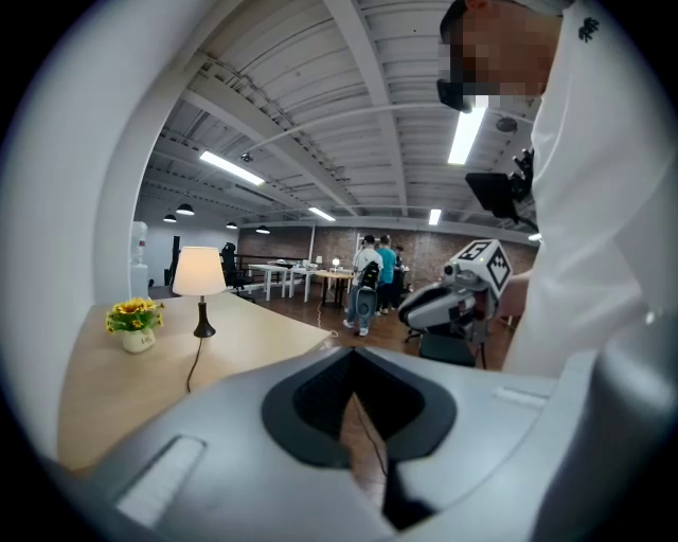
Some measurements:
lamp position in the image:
<199, 278>
